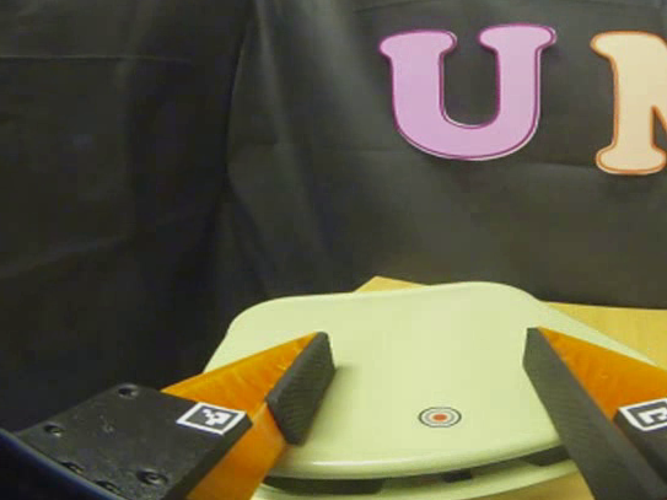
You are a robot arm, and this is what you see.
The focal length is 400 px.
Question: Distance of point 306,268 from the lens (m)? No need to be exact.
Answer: 0.94 m

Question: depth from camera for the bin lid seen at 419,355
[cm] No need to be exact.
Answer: 18 cm

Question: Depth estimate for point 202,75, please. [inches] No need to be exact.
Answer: 27 in

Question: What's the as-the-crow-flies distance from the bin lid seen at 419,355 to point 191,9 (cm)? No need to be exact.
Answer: 80 cm

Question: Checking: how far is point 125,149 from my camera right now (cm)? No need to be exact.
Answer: 60 cm

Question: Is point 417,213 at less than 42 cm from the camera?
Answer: no

